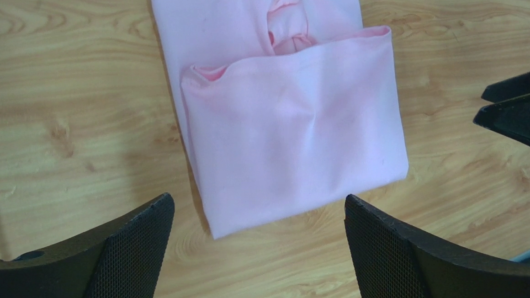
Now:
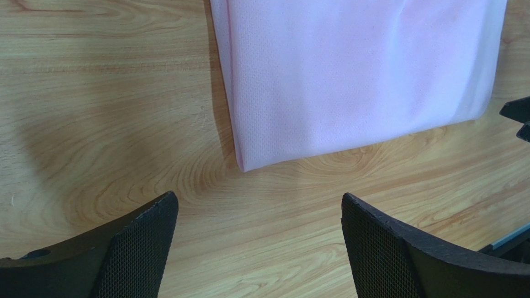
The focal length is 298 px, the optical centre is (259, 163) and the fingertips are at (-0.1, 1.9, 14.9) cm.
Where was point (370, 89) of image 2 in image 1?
[296, 176]
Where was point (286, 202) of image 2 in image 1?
[252, 256]
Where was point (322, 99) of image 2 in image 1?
[260, 188]
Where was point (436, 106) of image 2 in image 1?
[355, 177]
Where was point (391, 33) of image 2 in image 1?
[307, 138]
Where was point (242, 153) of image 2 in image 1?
[213, 224]
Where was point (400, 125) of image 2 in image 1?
[326, 195]
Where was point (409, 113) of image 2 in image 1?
[331, 186]
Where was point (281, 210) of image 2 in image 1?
[250, 262]
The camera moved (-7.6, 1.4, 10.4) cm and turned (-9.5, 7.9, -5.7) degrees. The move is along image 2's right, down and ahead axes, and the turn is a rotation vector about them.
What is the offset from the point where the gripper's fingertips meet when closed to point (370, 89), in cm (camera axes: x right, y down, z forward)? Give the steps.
In image 1: (296, 176)
Lens distortion: small
With the camera's turn undone = (296, 176) rotated by (9.5, -7.9, 5.7) degrees = (256, 128)
Disparity in x = 256 - 370 = -114 px
Pixels from centre = 256 - 259 = -3 px
Depth = (focal length * move right - pixels from centre * move ahead) / disparity = (298 * (-7.6) - (-3) * 10.4) / (-114) = (-2264.8 - (-31.2)) / (-114) = -2233.6 / (-114) = 19.6 cm
Right of the camera = (x - centre x) * depth / focal length = (370 - 259) * 19.6 / 298 = 7.3 cm
Down from the camera = (y - centre y) * depth / focal length = (89 - 163) * 19.6 / 298 = -4.9 cm
From the fingertips = (right, down, depth) - fingertips = (7.3, -4.9, 19.6) - (-0.1, 1.9, 14.9) = (7.4, -6.8, 4.7) cm
Is that point where the fingertips would close? no
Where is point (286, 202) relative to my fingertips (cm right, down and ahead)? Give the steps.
In image 1: (252, 256)
Lens distortion: small
With the camera's turn undone = (252, 256) rotated by (9.5, -7.9, 5.7) degrees = (205, 202)
Disparity in x = 205 - 286 = -81 px
Pixels from centre = 205 - 259 = -54 px
Depth = (focal length * move right - pixels from centre * move ahead) / disparity = (298 * (-7.6) - (-54) * 10.4) / (-81) = (-2264.8 - (-561.6)) / (-81) = -1703.2 / (-81) = 21.0 cm
Right of the camera = (x - centre x) * depth / focal length = (286 - 259) * 21.0 / 298 = 1.9 cm
Down from the camera = (y - centre y) * depth / focal length = (202 - 163) * 21.0 / 298 = 2.7 cm
From the fingertips = (right, down, depth) - fingertips = (1.9, 2.7, 21.0) - (-0.1, 1.9, 14.9) = (2.0, 0.8, 6.1) cm
Is that point where the fingertips would close? no
